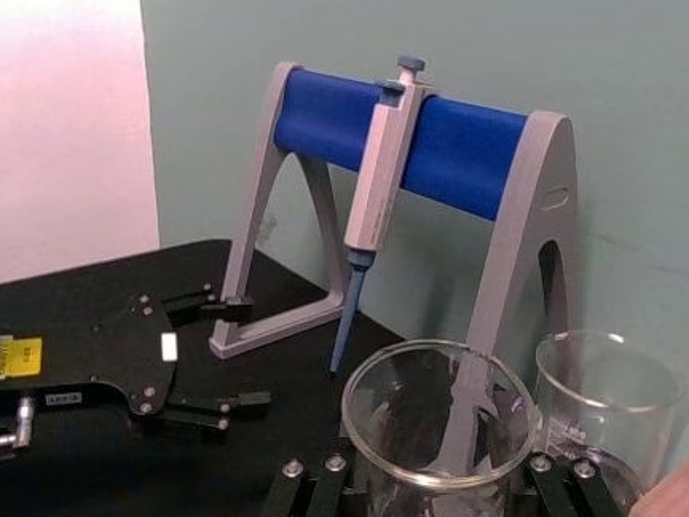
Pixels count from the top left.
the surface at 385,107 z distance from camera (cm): 41.9
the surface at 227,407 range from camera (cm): 37.0
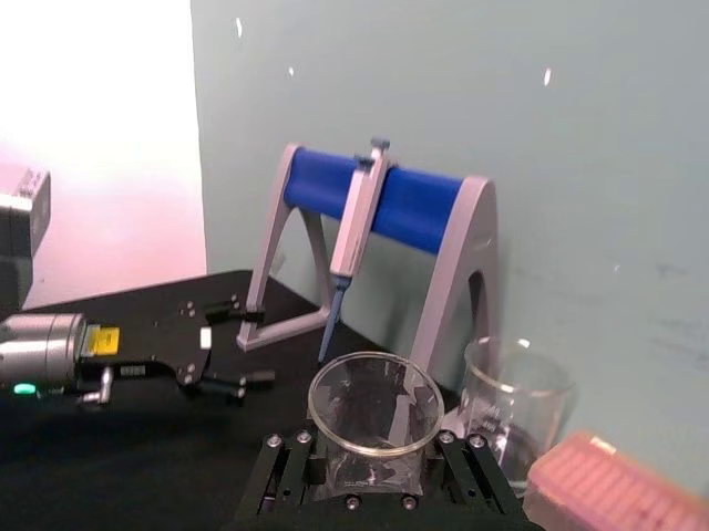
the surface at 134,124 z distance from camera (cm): 94.4
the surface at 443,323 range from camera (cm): 37.4
